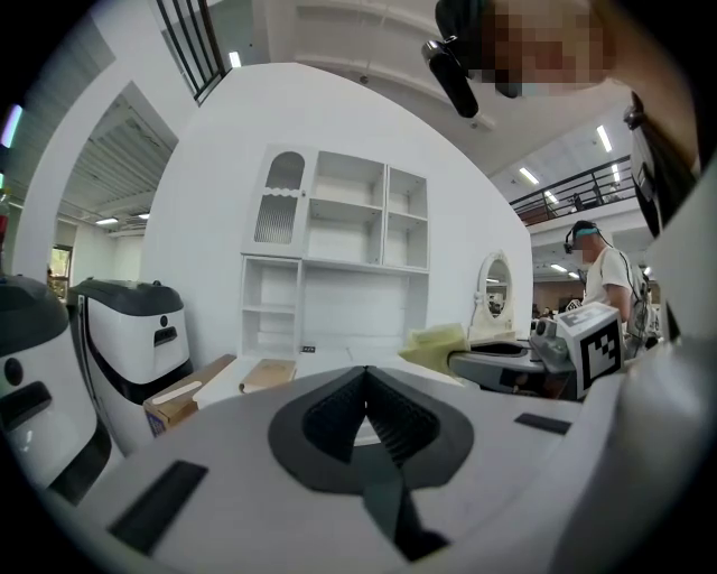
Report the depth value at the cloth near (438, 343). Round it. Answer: ~7 inches
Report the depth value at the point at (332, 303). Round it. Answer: ~41 inches
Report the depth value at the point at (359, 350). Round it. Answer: ~39 inches
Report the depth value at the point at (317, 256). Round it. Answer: ~40 inches
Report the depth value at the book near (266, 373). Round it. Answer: ~21 inches
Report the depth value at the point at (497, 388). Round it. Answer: ~5 inches
